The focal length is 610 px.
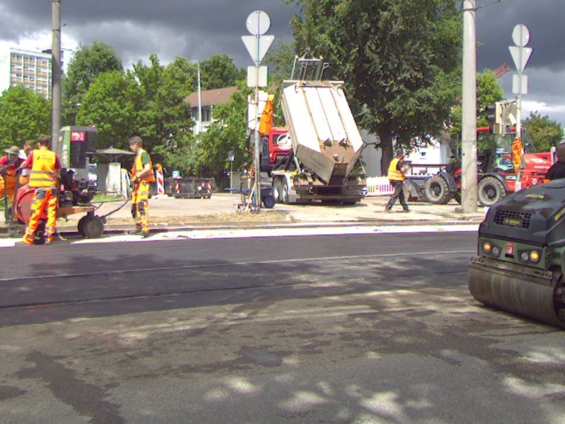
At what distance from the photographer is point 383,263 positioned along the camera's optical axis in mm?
9063

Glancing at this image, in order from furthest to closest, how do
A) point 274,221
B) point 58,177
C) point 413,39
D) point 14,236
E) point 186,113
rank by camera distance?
point 186,113
point 413,39
point 274,221
point 58,177
point 14,236

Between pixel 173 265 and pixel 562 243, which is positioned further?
pixel 173 265

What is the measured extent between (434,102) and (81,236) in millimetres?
34509

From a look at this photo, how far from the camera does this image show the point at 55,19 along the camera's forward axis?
70.3 feet

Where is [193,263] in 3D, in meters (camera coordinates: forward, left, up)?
(8.16, 1.20, -0.66)

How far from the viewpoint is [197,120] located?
2158 inches

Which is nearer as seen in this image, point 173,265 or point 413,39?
point 173,265

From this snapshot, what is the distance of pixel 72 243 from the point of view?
32.2 ft

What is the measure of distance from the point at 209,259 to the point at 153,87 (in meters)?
53.1

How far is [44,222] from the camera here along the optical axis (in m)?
9.72

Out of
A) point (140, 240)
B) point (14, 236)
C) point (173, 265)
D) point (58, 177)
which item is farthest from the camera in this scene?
point (140, 240)

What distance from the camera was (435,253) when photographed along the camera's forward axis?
9899 millimetres

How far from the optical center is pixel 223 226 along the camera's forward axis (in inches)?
506

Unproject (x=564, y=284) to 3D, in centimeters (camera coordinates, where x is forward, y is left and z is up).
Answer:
(619, -257, -62)

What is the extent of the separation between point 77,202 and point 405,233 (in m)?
6.22

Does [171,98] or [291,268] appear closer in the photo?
[291,268]

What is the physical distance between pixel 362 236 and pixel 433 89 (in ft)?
102

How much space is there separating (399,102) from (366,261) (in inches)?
1284

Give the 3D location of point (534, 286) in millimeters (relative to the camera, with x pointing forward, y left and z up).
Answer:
(6093, -2264, -641)

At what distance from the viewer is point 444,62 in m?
44.0

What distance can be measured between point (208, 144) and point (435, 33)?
802 inches

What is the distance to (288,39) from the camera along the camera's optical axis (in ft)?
138
